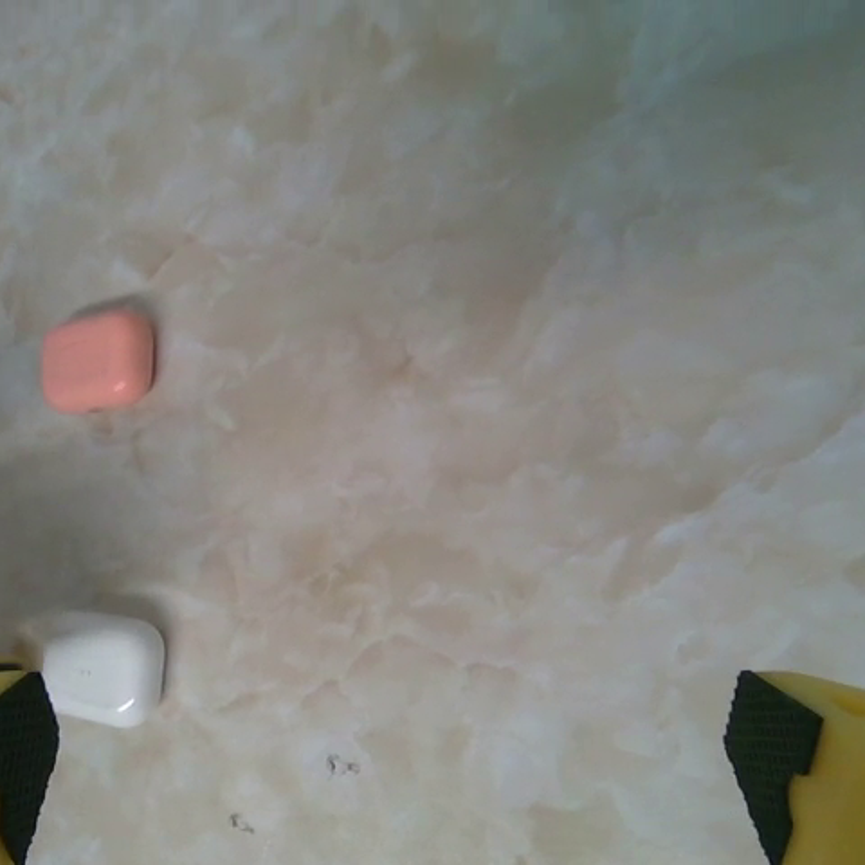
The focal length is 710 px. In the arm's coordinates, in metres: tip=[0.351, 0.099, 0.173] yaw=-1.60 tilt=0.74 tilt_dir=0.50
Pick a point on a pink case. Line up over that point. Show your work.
Pink case: pixel (94, 355)
Going straight down, the gripper lands at: (593, 619)
Error right in the image ≈ -0.207 m
Error up in the image ≈ 0.112 m
Image right, in the arm's axes = (cos(yaw), sin(yaw)) = (cos(-1.60), sin(-1.60)) = (-0.029, -1.000)
Image up, in the arm's axes = (-sin(yaw), cos(yaw)) = (1.000, -0.029)
Move = error right * image right + error up * image up = -0.207 * (-0.029, -1.000) + 0.112 * (1.000, -0.029) = (0.118, 0.204) m
New position = tip + move = (0.351, 0.099) + (0.118, 0.204) = (0.469, 0.303) m
Distance to move = sqrt(0.118^2 + 0.204^2) = 0.236 m
Lined up already (within 0.02 m)? 0.236 >= 0.02, so no
